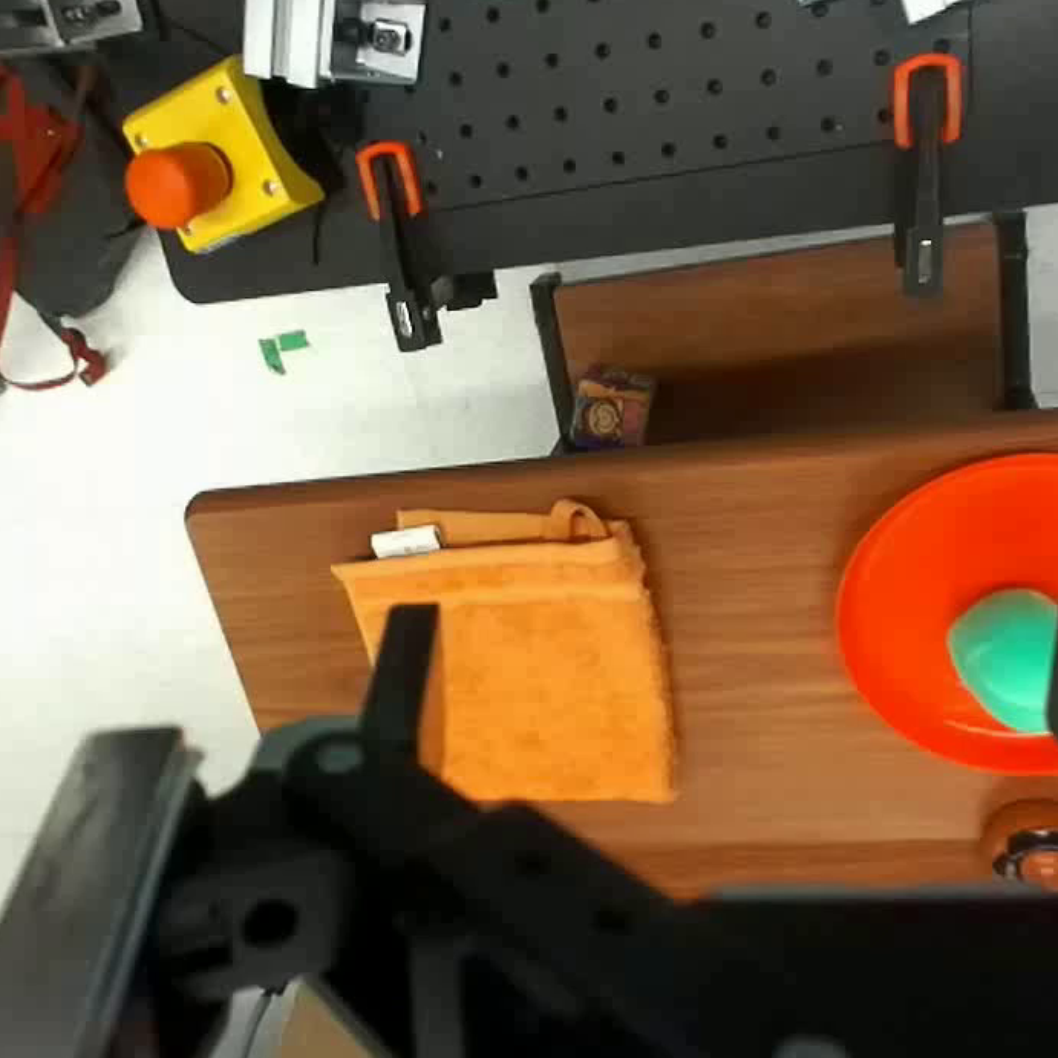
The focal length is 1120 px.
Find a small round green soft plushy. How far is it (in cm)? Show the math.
Location: (997, 639)
Edges: (993, 715), (1007, 590)
Apparent size = √((1007 - 993)² + (715 - 590)²) = 126 px
Actual size ≈ 6.1 cm
Depth = focal length × actual size / apparent size = 1120 × 6.1 / 126 = 54.2 cm
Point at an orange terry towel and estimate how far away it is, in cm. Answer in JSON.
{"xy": [547, 731], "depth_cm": 66.1}
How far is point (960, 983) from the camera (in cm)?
8.6
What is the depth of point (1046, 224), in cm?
122.9
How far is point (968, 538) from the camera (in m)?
0.569
